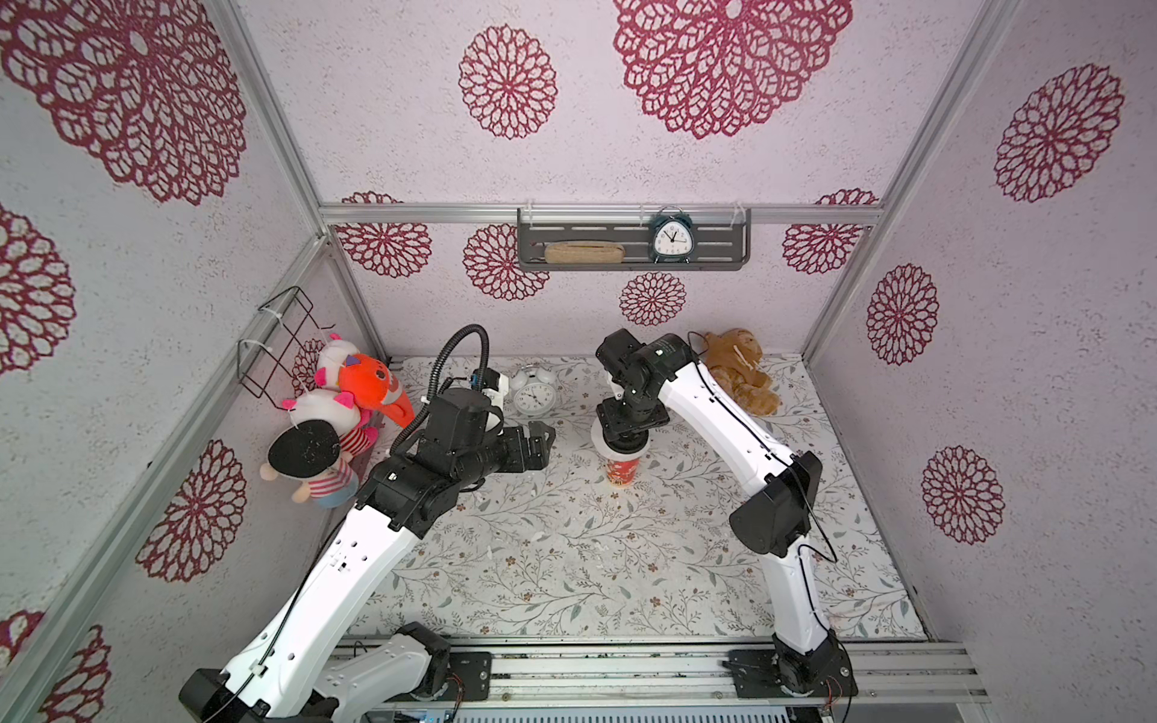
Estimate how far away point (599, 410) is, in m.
0.788
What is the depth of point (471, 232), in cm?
100.0
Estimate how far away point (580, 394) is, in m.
1.159
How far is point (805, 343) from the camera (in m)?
1.252
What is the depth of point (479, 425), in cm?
52.3
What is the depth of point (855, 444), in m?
1.108
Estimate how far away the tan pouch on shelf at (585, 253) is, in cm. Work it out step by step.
True size ≈ 16.3 cm
Edges: (545, 253), (625, 253)
Size in the image = 625 − 545 = 80 px
Focal length ≈ 450 px
Depth = focal length × true size ÷ size in the image = 450 × 16.3 ÷ 80 = 91.7 cm
